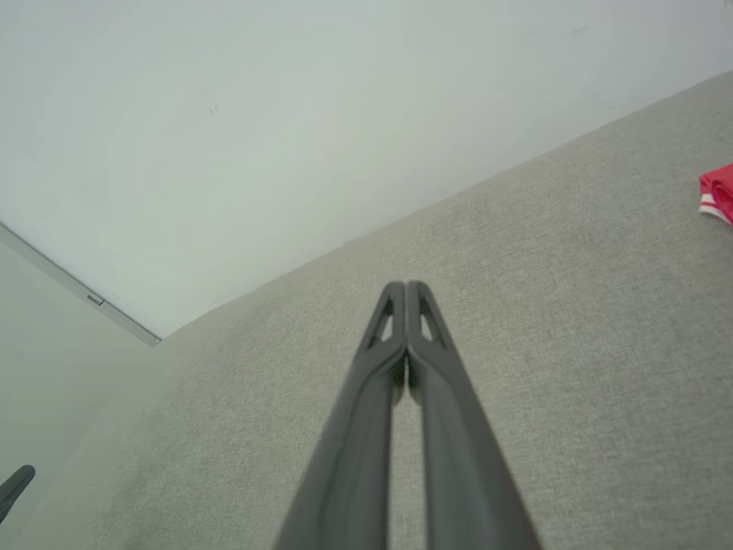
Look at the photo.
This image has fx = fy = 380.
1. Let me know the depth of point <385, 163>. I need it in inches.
~25.8 in.
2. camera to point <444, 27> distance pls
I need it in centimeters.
~51.1 cm.
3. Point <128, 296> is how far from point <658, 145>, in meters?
~1.152 m.
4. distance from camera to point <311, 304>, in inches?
~18.0 in.
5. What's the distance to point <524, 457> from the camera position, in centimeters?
~19.3 cm.
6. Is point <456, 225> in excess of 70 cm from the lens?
No.
